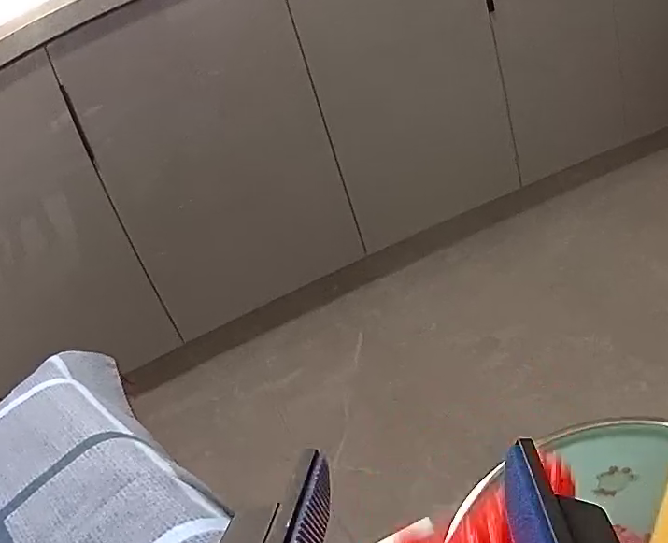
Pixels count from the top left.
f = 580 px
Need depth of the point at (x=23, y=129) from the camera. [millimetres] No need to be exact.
895 millimetres

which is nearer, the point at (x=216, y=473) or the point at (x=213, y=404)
The point at (x=216, y=473)

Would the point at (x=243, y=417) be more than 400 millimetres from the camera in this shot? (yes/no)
Yes

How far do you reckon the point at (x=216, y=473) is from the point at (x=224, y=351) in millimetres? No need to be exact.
327 millimetres

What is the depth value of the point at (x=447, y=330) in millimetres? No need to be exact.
1077 millimetres

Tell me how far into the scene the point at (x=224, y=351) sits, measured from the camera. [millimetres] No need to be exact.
1227 millimetres

